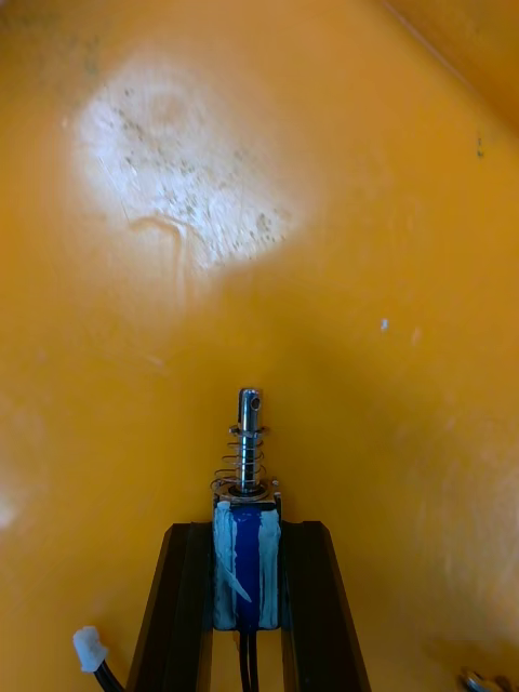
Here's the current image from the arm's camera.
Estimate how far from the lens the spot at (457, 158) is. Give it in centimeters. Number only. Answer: 10.2
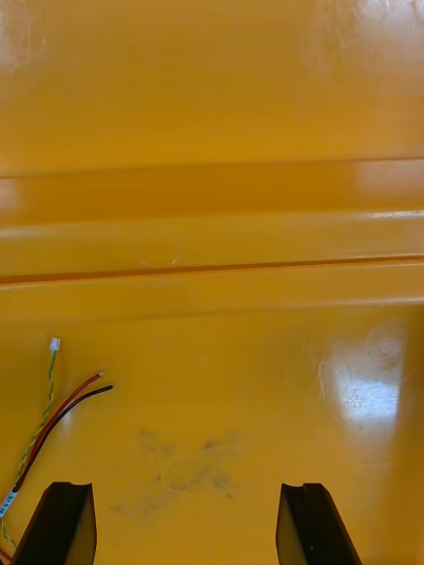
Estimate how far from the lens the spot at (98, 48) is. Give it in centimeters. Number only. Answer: 15.1
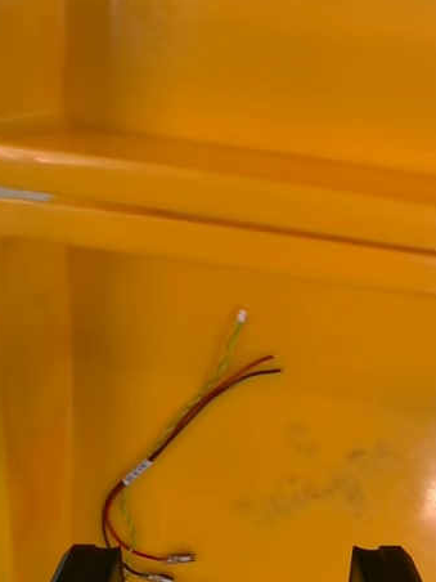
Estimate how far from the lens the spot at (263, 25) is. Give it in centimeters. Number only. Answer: 21.3
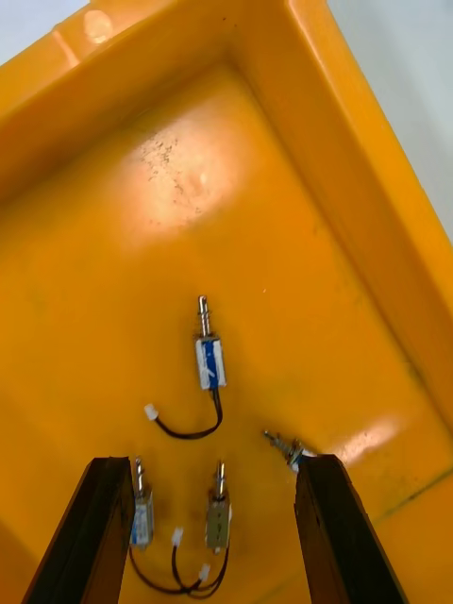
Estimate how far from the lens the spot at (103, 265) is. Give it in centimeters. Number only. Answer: 21.2
